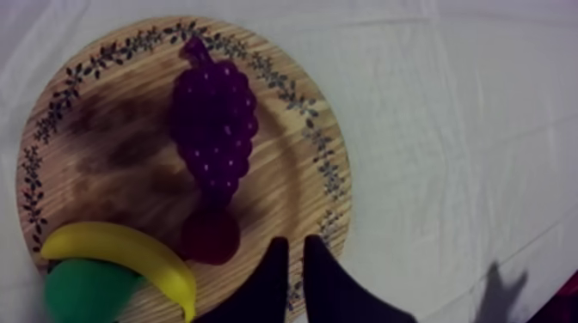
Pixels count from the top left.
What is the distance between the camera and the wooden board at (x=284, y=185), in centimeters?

30.4 cm.

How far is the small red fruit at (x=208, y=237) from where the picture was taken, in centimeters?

28.5 cm.

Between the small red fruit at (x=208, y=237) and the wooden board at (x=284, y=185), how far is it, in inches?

3.3 in.

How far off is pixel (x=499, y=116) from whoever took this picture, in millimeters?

383 mm.

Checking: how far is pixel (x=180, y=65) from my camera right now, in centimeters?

27.7 cm.

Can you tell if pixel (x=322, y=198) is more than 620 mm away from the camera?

Nope.

